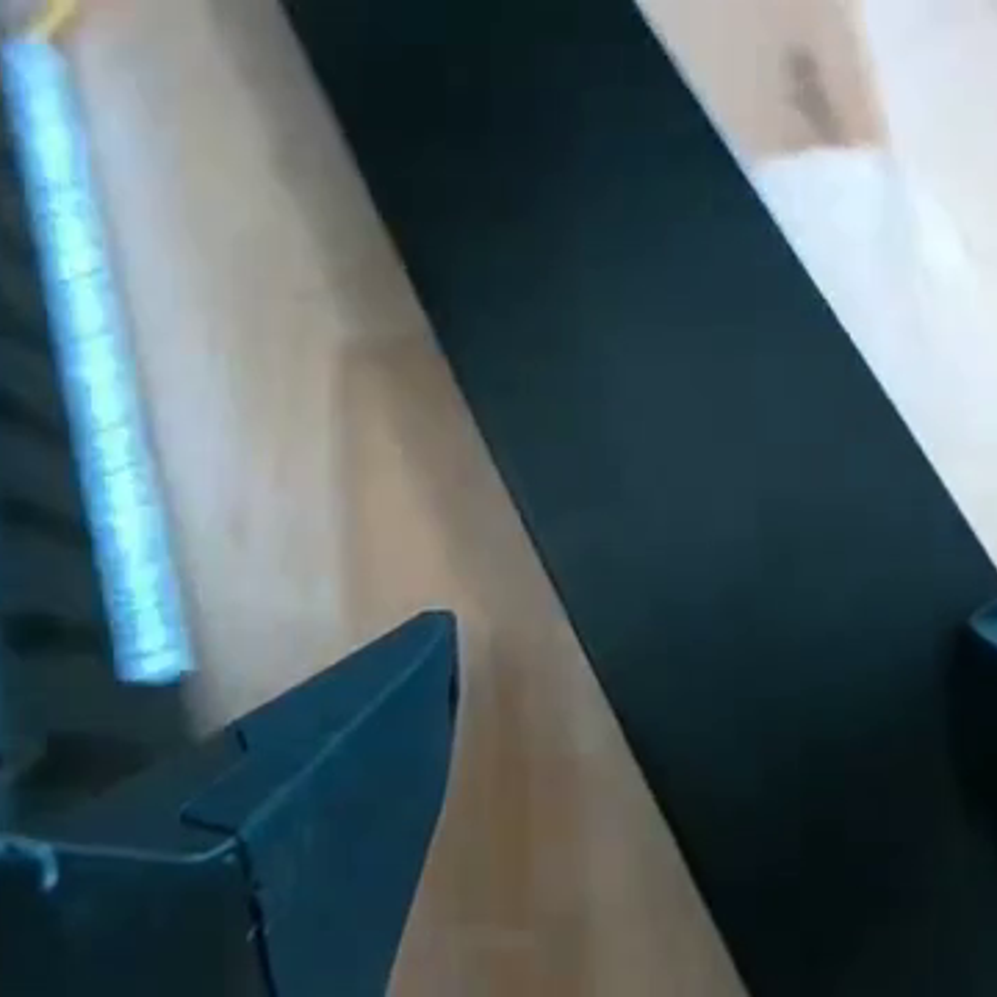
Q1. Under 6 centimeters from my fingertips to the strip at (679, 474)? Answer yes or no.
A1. yes

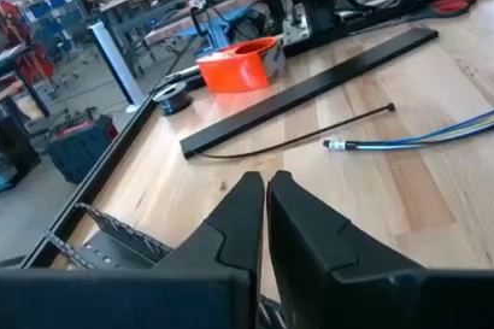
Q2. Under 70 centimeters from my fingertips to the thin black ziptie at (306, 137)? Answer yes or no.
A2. yes

